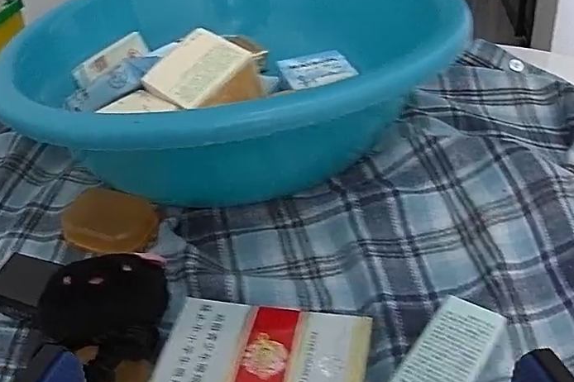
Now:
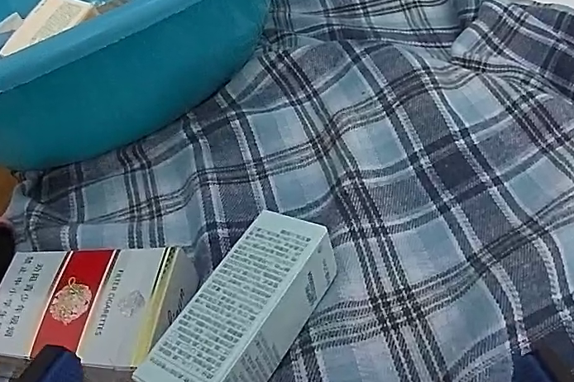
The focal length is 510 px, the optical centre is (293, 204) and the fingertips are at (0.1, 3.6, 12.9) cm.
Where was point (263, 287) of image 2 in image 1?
[462, 364]
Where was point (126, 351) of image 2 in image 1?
out of view
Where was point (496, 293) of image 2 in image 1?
out of view
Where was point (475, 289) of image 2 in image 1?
out of view
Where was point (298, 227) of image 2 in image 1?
[481, 314]
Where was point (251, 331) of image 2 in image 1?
out of view
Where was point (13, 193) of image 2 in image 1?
[160, 229]
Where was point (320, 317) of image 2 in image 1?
out of view
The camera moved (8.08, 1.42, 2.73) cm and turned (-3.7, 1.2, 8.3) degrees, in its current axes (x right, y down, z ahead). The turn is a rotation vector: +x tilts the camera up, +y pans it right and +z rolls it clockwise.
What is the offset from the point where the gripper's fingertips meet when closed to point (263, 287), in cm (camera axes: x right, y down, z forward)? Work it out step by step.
Same point in image 1: (462, 364)
Lens distortion: too large to triangulate
Depth by eye ≈ 16.6 cm
Right of the camera = (x − centre x) × depth ÷ focal length = (263 − 293) × 16.6 ÷ 510 = -1.0 cm
Down from the camera = (y − centre y) × depth ÷ focal length = (287 − 204) × 16.6 ÷ 510 = 2.7 cm
From the fingertips = (right, down, depth) − fingertips = (-1.0, 2.7, 16.6) − (0.1, 3.6, 12.9) = (-1.1, -0.9, 3.7) cm
Between the fingers? no
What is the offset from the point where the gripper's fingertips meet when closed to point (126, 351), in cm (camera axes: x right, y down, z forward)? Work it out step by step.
Same point in image 1: out of view, so can't triangulate
Depth by eye ≈ 16.6 cm
Right of the camera ≈ -5.8 cm
Down from the camera ≈ 5.2 cm
From the fingertips = (right, down, depth) − fingertips = (-5.8, 5.2, 16.6) − (0.1, 3.6, 12.9) = (-5.9, 1.6, 3.7) cm
Between the fingers? no
